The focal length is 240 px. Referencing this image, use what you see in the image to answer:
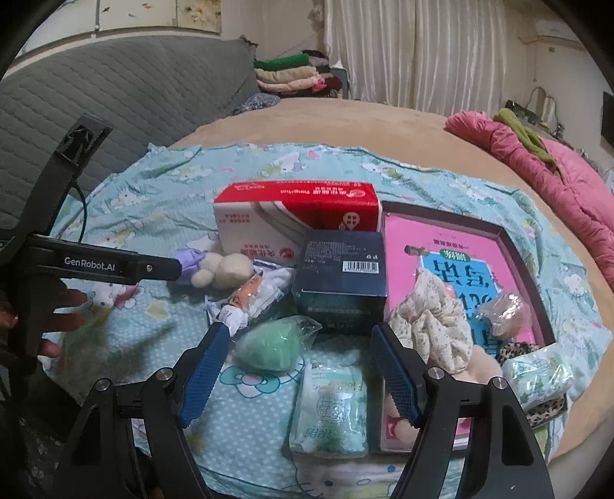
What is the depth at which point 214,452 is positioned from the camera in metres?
0.14

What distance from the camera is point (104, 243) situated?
0.32 metres

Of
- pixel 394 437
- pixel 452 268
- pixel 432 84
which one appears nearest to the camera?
pixel 394 437

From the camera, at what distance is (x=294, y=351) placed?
0.18m

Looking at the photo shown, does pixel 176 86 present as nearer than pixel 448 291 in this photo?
No

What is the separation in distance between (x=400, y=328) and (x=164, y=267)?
17.8 centimetres

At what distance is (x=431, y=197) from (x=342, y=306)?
339 mm

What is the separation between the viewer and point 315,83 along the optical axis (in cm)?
144.6

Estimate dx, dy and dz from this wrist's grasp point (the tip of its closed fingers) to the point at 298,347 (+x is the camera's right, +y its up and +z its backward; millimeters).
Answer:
(-5, -30, -50)

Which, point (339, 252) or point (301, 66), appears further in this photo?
point (301, 66)

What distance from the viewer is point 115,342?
0.19 meters

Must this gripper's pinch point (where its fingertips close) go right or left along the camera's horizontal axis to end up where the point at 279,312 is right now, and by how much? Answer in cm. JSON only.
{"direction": "left", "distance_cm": 2.4}

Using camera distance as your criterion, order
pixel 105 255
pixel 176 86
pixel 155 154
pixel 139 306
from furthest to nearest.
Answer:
pixel 176 86, pixel 155 154, pixel 139 306, pixel 105 255

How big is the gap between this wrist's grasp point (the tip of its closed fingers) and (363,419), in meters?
0.08

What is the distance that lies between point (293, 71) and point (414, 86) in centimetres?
151.0

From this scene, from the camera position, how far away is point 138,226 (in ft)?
1.13

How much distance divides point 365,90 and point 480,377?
112.99 inches

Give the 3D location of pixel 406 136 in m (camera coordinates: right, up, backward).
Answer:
(0.372, 0.451, -0.705)

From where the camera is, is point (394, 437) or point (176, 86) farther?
point (176, 86)

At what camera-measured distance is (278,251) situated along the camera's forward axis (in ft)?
0.85

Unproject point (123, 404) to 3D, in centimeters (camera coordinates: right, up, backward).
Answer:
(-6.3, -5.0, -5.4)

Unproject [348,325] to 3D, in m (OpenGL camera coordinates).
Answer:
(0.040, -0.055, -0.203)

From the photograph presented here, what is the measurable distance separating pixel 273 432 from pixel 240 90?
1684 mm

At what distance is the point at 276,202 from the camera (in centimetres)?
23.0

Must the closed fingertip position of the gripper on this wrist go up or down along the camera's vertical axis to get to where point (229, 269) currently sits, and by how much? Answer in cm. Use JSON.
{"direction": "up", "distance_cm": 3.0}

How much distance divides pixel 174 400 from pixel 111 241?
16.51 inches

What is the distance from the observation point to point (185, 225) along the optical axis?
0.35 meters
